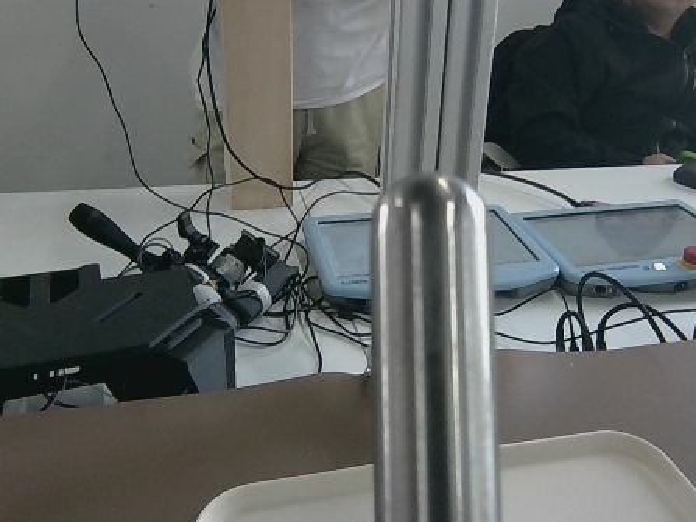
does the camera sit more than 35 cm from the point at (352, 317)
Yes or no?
yes
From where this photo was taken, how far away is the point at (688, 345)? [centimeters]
61.7 cm
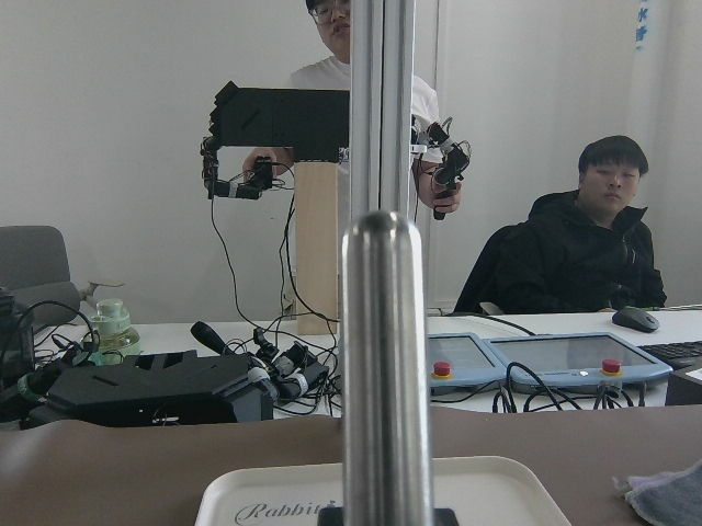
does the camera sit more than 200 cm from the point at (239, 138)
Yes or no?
no
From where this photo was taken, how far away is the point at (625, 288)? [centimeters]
164.3 cm
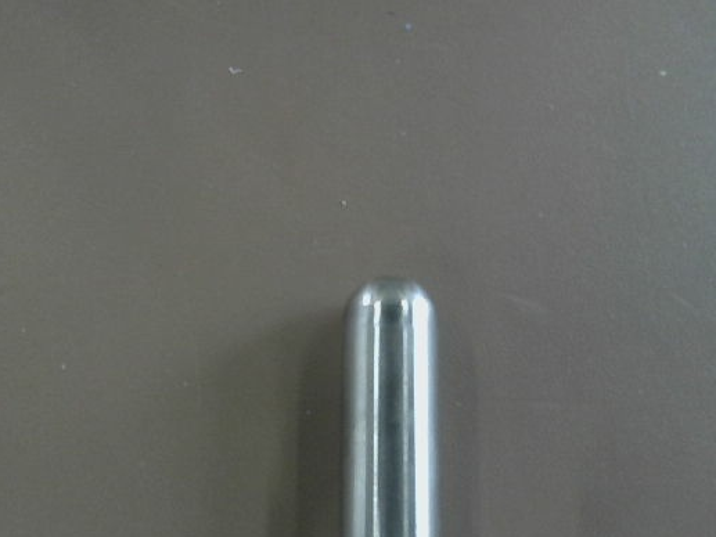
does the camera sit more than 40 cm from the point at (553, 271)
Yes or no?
no
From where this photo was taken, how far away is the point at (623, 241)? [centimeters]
18.4 cm
